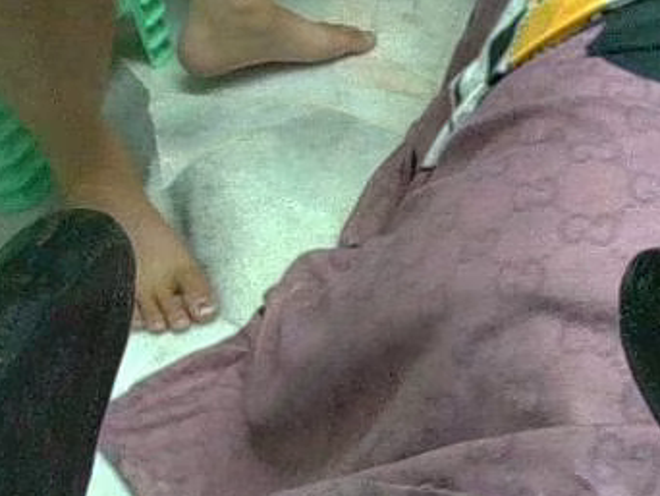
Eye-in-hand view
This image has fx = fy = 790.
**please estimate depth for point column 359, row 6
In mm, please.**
about 1038 millimetres

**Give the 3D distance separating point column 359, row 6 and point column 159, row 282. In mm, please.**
about 521 millimetres

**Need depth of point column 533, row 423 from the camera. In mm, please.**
about 193 millimetres

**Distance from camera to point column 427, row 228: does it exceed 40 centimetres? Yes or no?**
no

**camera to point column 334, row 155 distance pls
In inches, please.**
about 33.7 inches

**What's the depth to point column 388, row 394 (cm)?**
about 27.2 centimetres

